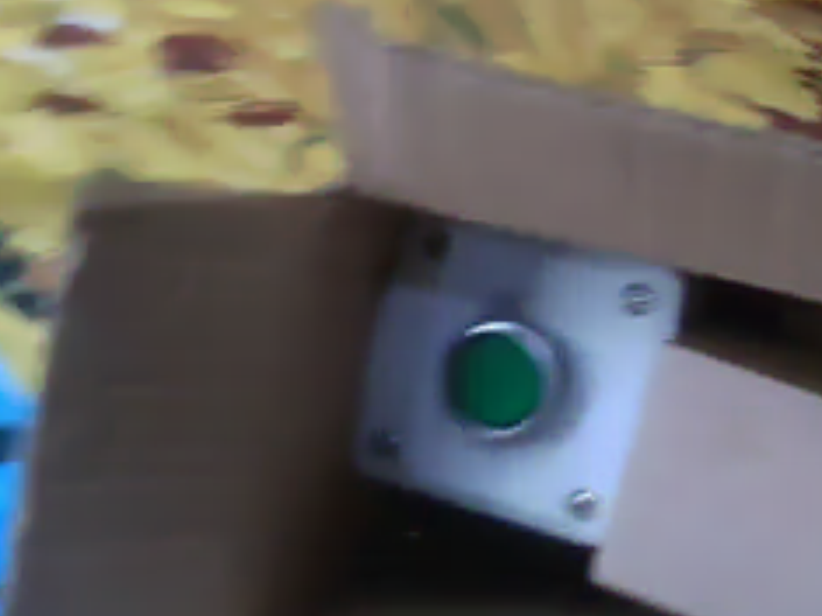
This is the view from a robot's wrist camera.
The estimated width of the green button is 0.023 meters.
